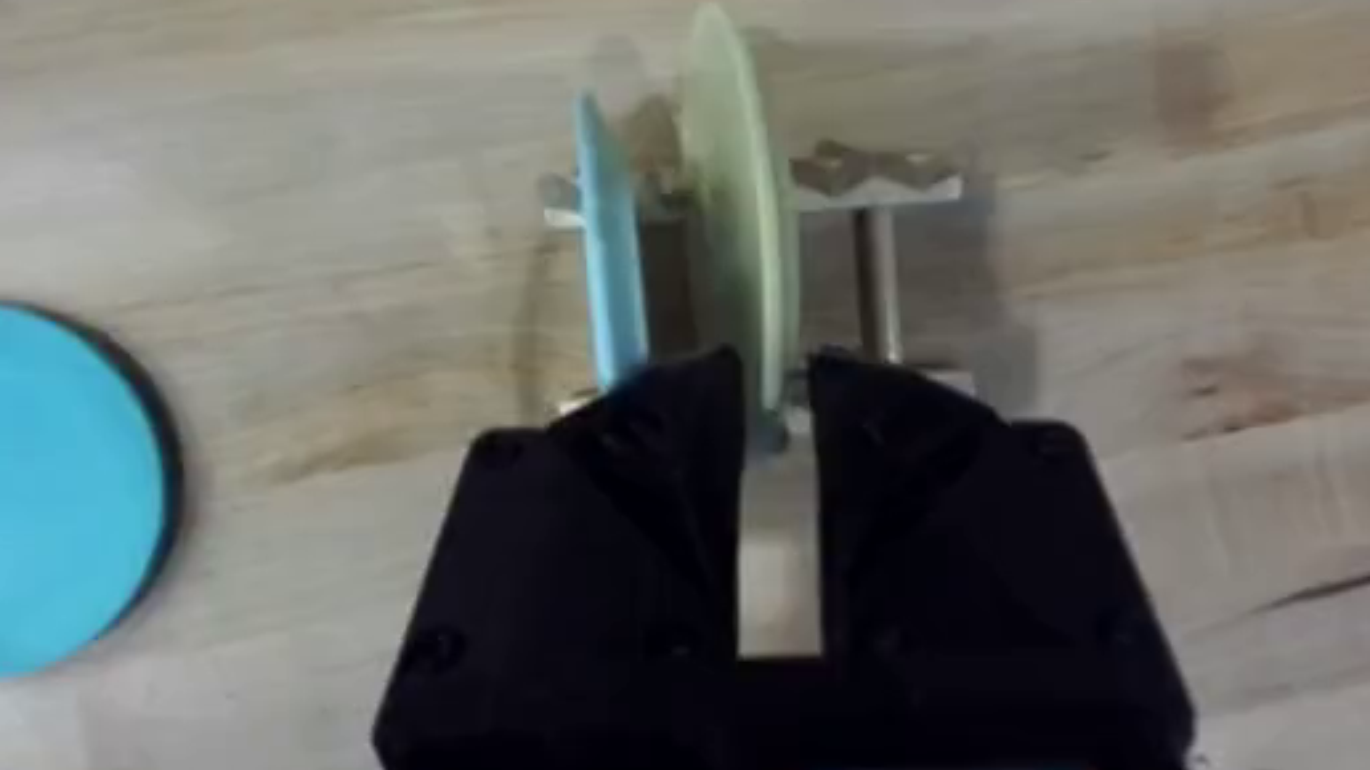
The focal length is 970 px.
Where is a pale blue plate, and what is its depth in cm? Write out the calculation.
Location: (41, 487)
Endpoints: (38, 314), (38, 667)
Span in the image = 667 − 314 = 353 px
True span ≈ 10.8 cm
Depth = focal length × true span ÷ span in the image = 970 × 10.8 ÷ 353 = 29.7 cm
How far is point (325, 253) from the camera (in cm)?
30.3
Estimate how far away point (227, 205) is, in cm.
30.1
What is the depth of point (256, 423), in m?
0.304
